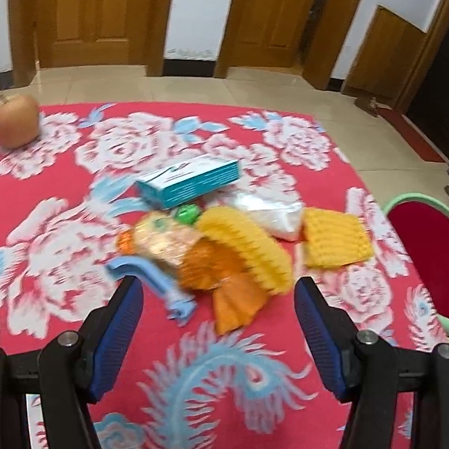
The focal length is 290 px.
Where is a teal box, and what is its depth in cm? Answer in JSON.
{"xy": [169, 187], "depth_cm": 23.5}
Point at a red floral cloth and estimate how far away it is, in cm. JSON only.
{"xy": [205, 417], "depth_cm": 15.3}
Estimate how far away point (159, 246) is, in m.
0.215
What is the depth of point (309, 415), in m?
0.162
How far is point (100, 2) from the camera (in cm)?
136.8
